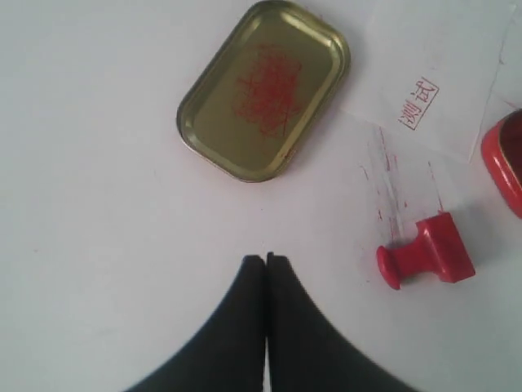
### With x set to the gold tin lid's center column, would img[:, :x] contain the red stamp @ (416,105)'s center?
No

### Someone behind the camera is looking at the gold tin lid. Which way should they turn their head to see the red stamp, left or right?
Right

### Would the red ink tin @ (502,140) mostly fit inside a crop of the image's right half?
Yes

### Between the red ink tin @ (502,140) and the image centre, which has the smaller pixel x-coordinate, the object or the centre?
The centre

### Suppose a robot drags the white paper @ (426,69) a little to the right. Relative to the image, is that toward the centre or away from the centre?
Away from the centre

